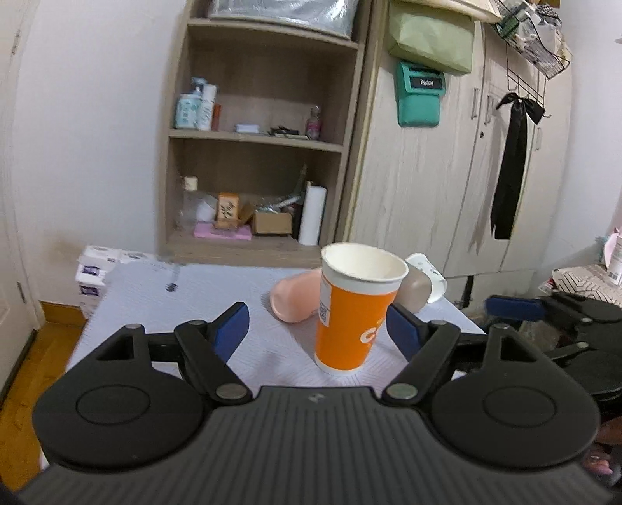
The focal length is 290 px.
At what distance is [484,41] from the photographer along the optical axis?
2.159 ft

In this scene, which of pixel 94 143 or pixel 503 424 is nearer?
pixel 503 424

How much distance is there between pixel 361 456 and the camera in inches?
1.58

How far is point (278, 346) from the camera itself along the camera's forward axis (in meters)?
0.333

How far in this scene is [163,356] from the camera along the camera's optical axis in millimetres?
84

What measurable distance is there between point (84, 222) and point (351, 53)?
1.171m

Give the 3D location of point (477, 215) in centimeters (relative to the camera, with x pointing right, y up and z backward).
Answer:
(56.7, 7.9, -89.0)

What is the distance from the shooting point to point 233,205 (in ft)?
3.025

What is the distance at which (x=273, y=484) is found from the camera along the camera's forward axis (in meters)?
0.034

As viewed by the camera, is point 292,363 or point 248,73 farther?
point 248,73

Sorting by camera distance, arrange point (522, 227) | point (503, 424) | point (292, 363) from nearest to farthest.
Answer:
point (503, 424) < point (292, 363) < point (522, 227)

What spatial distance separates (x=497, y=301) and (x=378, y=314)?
115 millimetres

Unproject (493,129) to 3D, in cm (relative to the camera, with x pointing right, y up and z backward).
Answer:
(59.7, 36.1, -78.3)

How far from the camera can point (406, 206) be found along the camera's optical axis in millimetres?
802

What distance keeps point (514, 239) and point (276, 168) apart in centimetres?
101.6

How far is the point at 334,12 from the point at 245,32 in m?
0.245

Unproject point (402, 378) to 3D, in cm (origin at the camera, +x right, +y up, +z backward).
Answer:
(2.2, -3.5, -6.4)

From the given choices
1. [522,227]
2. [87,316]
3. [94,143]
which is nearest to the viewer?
[87,316]

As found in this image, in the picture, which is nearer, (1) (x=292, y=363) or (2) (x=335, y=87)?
(1) (x=292, y=363)

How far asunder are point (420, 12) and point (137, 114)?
0.979 meters

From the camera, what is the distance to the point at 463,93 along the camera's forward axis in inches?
28.01

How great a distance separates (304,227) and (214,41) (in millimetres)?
656

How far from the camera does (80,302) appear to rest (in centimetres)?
72.2
